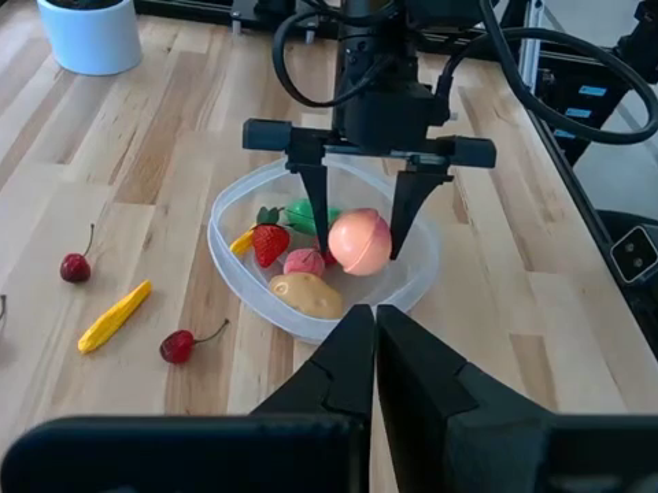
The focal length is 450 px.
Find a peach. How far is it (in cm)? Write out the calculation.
Pixel: (359, 240)
Endpoints: (359, 208), (359, 275)
Span in pixels = 275 − 208 = 67 px
True span ≈ 5.1 cm
Depth = focal length × true span / span in pixels = 450 × 5.1 / 67 = 34.3 cm
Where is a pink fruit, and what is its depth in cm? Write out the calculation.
Pixel: (305, 263)
Endpoints: (286, 259), (325, 263)
Span in pixels = √((325 − 286)² + (263 − 259)²) = 39 px
True span ≈ 3.2 cm
Depth = focal length × true span / span in pixels = 450 × 3.2 / 39 = 36.9 cm
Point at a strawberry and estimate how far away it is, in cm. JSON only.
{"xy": [269, 245], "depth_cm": 36.4}
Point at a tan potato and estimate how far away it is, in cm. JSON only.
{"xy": [307, 291], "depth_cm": 33.0}
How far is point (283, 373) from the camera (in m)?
0.328
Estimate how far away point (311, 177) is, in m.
0.319
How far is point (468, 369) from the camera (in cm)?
7.1
